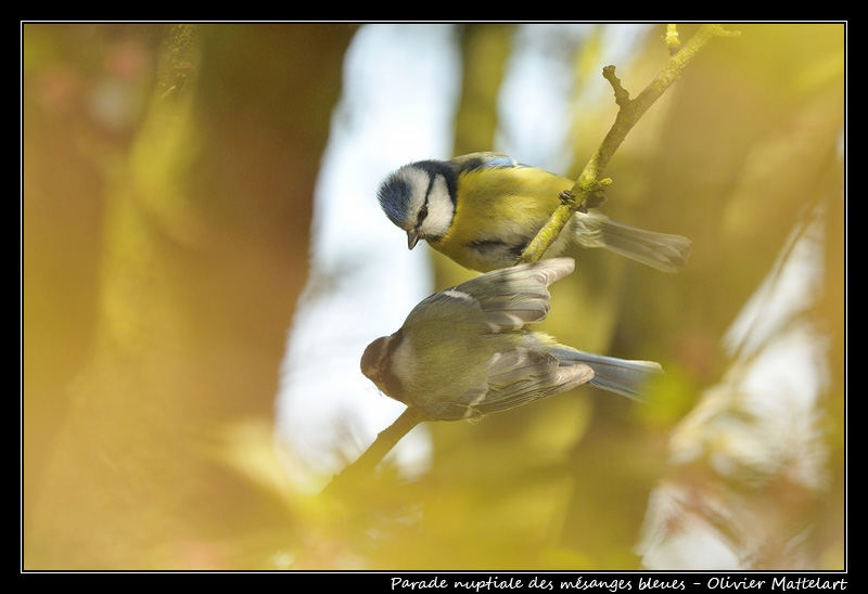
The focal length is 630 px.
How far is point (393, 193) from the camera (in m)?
0.270
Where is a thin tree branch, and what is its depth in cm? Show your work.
Location: (561, 217)
Opposite edges: (330, 490), (704, 25)
Size in pixels = sqrt((704 - 330)^2 + (490 - 25)^2) = 597 px
Physical size: about 21.5 cm
Depth = focal length * physical size / size in pixels = 630 * 21.5 / 597 = 22.7 cm
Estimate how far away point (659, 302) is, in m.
0.297
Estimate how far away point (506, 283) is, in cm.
23.9
